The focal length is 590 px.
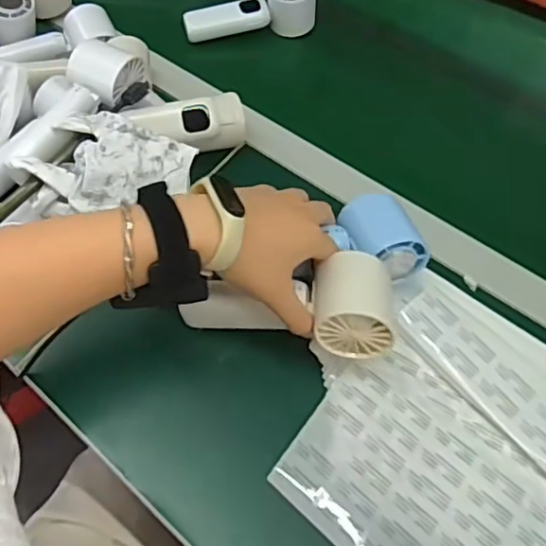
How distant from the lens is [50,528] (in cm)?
56.5

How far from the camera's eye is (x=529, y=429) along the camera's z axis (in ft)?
1.565

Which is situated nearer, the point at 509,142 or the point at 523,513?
the point at 523,513

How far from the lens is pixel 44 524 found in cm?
56.9

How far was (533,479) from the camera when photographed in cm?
47.1

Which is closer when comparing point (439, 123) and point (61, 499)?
point (61, 499)

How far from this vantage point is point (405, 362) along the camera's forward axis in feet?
1.642

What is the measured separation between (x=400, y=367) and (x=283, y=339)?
0.088 m

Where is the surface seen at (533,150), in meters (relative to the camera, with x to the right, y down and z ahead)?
(0.241, -0.121, 0.600)

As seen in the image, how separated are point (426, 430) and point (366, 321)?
0.320ft

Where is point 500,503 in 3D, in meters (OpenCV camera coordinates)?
(0.140, 0.141, 0.463)

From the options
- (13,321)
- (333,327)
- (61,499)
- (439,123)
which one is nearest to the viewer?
(13,321)

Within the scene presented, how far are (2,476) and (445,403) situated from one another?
1.016ft

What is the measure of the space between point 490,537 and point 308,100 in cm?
43.3

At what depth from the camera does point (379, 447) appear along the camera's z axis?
469mm

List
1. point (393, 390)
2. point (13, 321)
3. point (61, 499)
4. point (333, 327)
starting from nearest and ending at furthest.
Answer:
point (13, 321), point (333, 327), point (393, 390), point (61, 499)

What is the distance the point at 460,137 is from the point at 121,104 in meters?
0.350

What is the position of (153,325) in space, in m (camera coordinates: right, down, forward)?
(-0.097, 0.040, 0.483)

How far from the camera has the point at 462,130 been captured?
632mm

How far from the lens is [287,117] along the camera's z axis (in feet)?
2.251

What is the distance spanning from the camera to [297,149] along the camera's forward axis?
1.914ft

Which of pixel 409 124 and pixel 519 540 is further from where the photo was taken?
pixel 409 124

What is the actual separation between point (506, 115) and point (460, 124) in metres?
0.043
